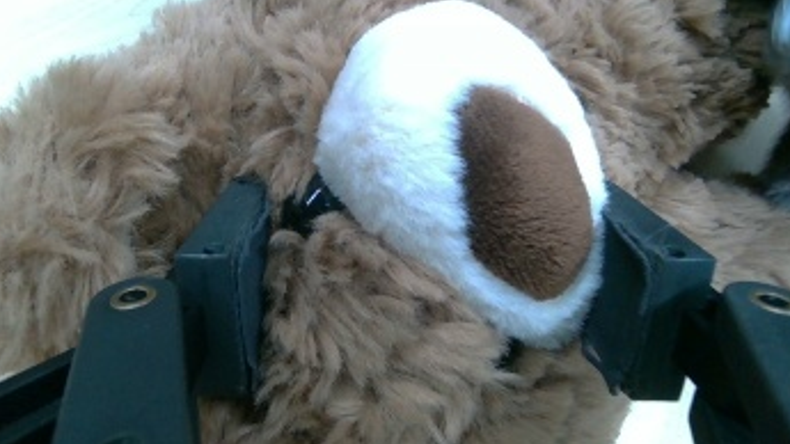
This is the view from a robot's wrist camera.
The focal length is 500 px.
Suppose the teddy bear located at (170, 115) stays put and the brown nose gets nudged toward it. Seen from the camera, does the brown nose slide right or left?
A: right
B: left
B
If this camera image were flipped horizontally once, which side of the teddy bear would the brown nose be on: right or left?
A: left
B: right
A
